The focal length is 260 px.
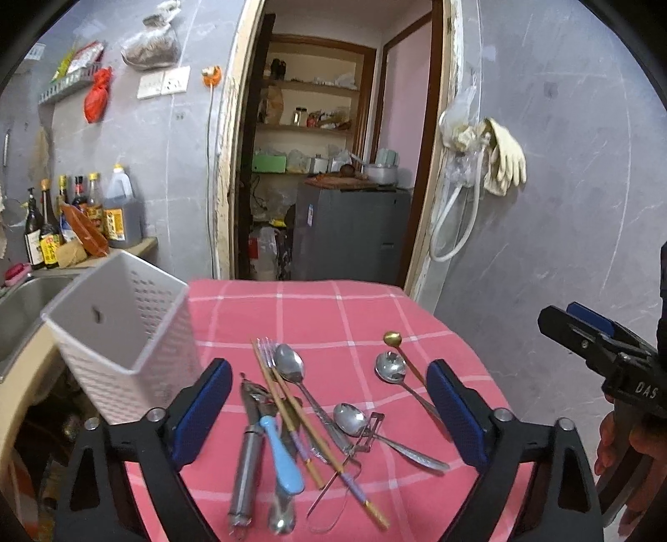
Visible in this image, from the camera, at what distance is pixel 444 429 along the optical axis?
9.26 inches

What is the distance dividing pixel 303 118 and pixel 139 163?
59.59 inches

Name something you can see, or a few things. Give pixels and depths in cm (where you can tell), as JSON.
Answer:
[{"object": "steel peeler", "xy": [246, 453], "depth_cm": 18.5}, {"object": "white perforated holder", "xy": [124, 329], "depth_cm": 18.7}, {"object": "pink checked tablecloth", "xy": [333, 308], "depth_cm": 42.4}, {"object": "sink", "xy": [16, 303]}, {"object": "open doorway", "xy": [329, 166]}, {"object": "fork", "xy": [268, 353], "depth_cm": 33.0}]

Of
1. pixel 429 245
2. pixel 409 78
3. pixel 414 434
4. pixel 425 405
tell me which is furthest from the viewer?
pixel 409 78

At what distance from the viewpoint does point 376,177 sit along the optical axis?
1.249 metres

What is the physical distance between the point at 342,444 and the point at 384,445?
0.139 ft

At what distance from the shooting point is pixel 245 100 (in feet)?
2.059

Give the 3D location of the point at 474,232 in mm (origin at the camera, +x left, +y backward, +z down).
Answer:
(-512, -792, -206)

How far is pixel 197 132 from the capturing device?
561 millimetres

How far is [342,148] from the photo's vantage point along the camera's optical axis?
190.4cm

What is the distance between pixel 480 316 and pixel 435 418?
658mm

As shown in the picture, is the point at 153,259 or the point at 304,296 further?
the point at 153,259

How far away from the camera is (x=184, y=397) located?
74 mm

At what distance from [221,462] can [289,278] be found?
1.694 metres

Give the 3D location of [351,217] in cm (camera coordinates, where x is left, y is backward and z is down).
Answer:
(-10.1, -117.6, -34.6)

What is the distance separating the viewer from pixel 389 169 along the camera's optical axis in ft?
4.069

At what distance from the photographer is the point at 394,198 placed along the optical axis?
1.194 meters

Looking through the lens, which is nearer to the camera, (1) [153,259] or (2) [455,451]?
(2) [455,451]
